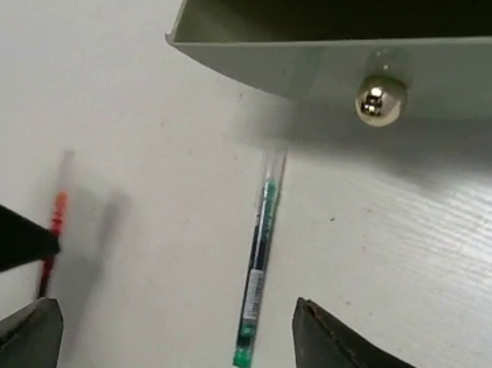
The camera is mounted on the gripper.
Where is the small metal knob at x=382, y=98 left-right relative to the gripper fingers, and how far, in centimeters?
8.7 centimeters right
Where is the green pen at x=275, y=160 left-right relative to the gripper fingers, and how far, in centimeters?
5.4 centimeters right
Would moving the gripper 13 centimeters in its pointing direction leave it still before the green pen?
yes
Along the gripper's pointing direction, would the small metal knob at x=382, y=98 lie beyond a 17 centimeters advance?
no
